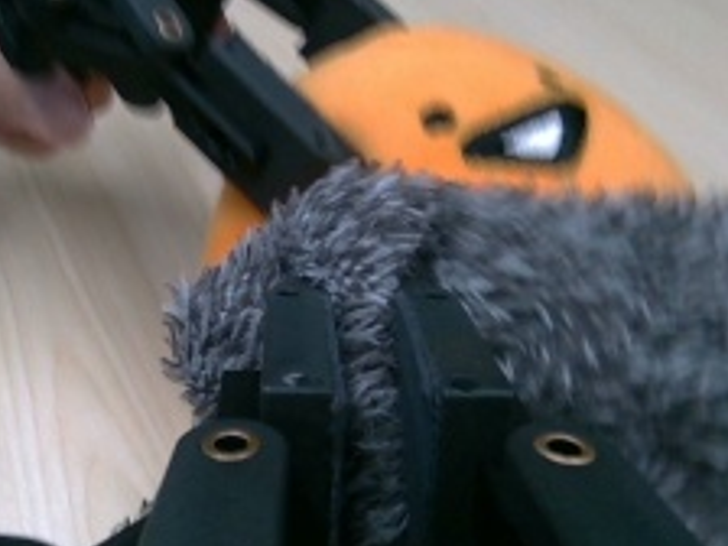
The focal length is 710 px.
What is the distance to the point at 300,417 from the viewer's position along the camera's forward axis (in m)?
0.069

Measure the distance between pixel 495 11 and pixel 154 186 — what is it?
0.800 feet

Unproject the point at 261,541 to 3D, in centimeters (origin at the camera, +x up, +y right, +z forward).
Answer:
(-2.1, -0.8, 5.4)

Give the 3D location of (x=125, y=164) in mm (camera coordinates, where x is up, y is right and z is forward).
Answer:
(45, -99, 283)

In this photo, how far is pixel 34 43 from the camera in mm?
140

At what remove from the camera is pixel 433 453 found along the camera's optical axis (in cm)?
7.1

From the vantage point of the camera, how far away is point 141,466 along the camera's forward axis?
0.193 metres

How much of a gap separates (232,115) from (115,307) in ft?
0.380

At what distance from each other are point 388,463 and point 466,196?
0.138 ft

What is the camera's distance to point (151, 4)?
5.23 inches

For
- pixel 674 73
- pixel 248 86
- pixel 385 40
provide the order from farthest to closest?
pixel 674 73, pixel 385 40, pixel 248 86

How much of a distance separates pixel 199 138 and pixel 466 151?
0.184ft

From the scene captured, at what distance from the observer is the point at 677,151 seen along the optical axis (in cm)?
33.8

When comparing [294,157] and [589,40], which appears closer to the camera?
[294,157]

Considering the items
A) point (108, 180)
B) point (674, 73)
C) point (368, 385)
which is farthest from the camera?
point (674, 73)

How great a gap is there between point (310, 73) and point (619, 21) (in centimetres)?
32.3

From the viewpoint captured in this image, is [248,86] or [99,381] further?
[99,381]

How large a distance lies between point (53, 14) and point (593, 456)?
0.120 metres

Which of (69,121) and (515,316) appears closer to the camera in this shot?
(515,316)

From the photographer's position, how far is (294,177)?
0.453 ft

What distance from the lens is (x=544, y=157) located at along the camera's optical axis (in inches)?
6.06

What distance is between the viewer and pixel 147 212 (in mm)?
264

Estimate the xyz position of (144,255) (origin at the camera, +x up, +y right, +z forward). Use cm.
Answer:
(0.6, -8.0, 24.9)
